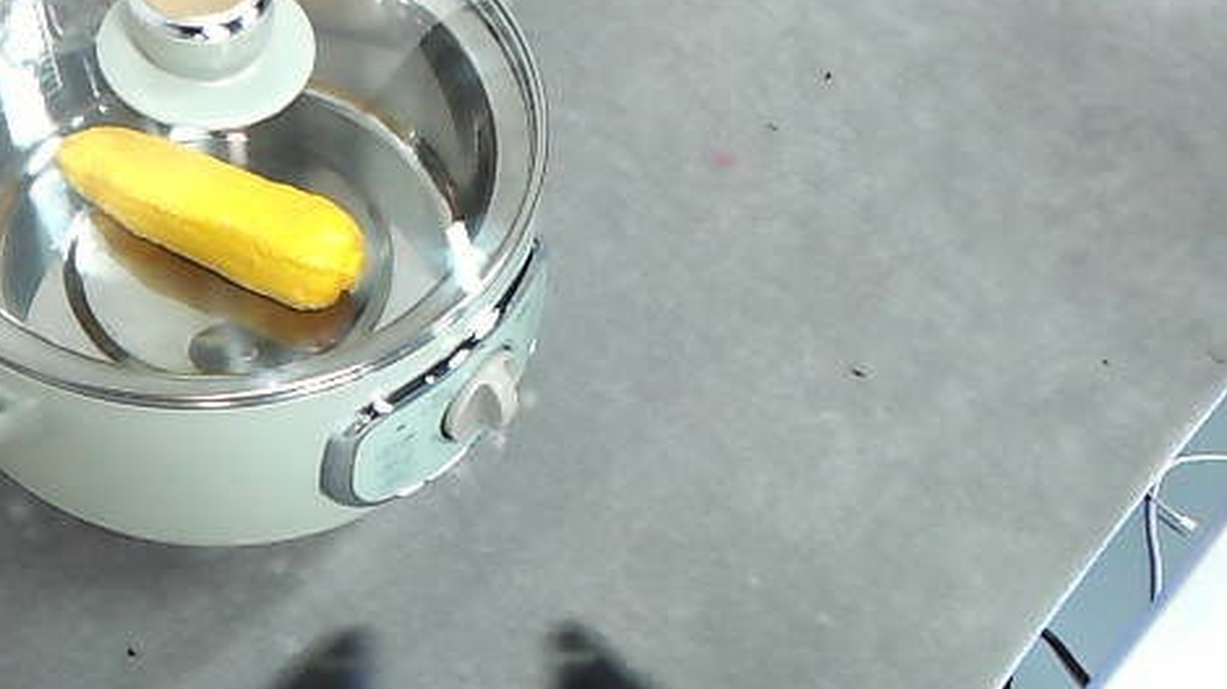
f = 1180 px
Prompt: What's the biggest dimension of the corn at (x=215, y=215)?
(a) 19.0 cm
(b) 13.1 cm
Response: (b) 13.1 cm

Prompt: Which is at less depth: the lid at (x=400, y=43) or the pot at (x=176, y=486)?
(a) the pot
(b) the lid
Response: (a) the pot

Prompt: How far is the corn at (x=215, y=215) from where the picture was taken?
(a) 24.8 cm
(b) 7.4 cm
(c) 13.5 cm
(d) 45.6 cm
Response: (d) 45.6 cm

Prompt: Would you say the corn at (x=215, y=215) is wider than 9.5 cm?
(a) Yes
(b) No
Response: (b) No

